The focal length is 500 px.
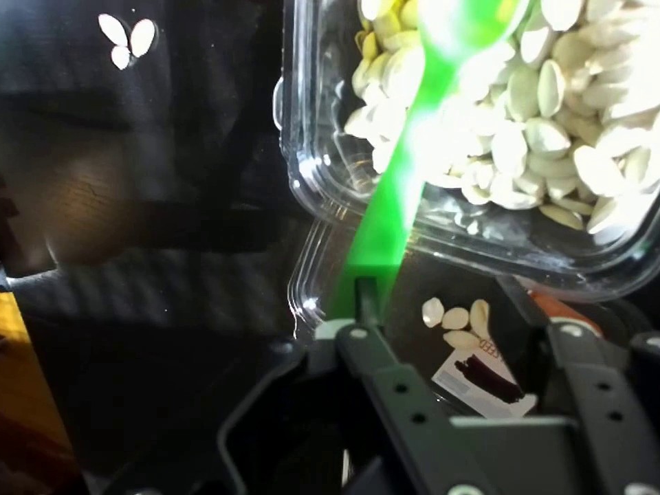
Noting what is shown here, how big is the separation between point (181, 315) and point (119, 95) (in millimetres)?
163

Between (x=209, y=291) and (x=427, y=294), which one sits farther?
(x=209, y=291)

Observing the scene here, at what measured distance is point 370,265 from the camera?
171 mm

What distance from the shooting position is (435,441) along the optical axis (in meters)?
0.080

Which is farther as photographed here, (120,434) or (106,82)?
(120,434)

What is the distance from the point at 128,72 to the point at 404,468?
0.298m

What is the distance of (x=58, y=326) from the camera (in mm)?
483

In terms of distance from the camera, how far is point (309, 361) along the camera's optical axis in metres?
0.122

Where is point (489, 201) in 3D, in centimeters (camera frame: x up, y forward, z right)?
(1.8, 19.9, 6.4)

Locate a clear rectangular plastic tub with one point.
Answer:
[522, 243]

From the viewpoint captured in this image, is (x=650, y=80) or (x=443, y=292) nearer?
(x=650, y=80)

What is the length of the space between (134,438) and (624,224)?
0.501 m

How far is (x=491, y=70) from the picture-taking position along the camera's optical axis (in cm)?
17.6

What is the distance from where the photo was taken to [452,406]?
294 mm

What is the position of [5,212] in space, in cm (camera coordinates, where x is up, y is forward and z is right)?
(2.9, 44.0, -27.6)

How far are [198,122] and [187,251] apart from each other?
9.6 cm

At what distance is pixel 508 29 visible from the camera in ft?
0.514

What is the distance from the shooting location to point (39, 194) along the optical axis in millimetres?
405
